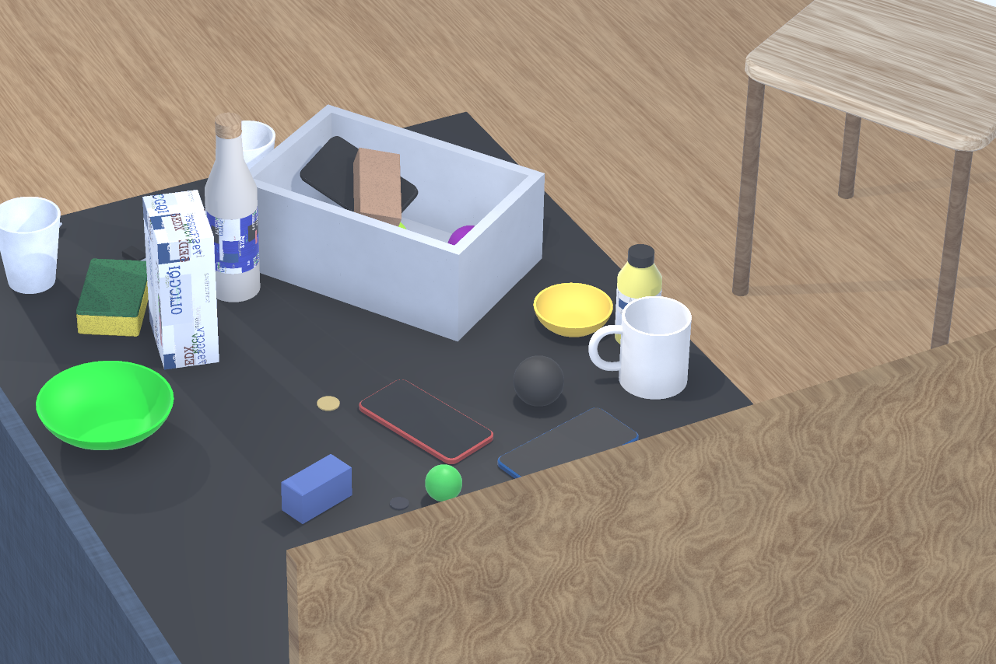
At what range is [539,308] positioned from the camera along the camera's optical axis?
3.51 meters

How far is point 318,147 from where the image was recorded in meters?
3.65

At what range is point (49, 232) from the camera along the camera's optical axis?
3.50 meters

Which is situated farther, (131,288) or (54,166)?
(54,166)

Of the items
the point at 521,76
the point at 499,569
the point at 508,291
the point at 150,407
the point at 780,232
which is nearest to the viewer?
the point at 499,569

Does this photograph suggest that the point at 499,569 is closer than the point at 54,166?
Yes

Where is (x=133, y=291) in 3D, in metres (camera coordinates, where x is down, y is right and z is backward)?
(-0.047, -0.420, -3.493)

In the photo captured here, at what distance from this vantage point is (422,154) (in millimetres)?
3617

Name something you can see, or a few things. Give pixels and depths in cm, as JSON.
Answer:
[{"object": "mug", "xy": [650, 347], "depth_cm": 335.7}, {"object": "bottle", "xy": [233, 214], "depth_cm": 346.6}]

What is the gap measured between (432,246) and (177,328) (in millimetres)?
300

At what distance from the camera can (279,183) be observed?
359.5 centimetres

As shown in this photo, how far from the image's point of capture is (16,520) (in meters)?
3.16

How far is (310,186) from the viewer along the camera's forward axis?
3665 mm

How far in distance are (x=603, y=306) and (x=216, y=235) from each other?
17.86 inches

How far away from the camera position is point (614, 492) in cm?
254.6

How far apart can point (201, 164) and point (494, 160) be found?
2.05m

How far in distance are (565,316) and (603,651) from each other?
0.92m

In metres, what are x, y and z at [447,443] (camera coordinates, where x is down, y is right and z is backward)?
(0.122, -0.055, -3.310)
